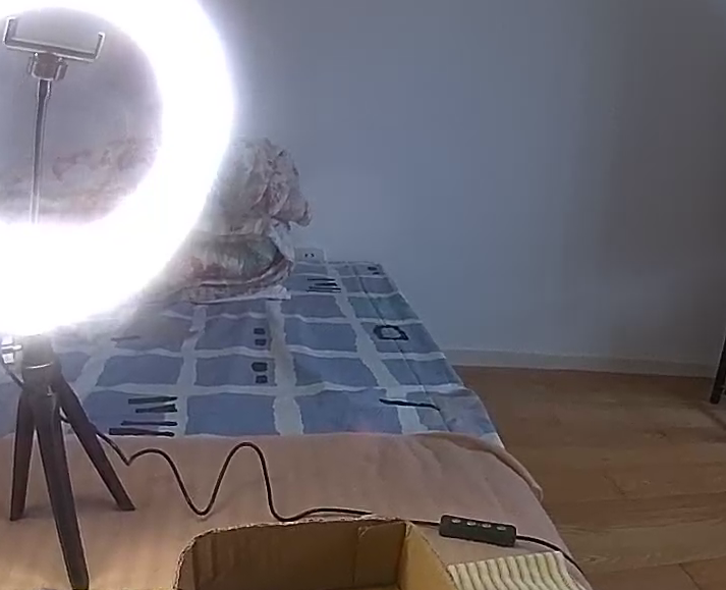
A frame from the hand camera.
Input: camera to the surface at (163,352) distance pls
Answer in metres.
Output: 0.96 metres
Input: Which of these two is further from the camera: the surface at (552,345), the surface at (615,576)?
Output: the surface at (552,345)
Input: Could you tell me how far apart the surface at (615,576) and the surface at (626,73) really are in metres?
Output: 1.43 metres
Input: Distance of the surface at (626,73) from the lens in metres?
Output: 1.70 metres
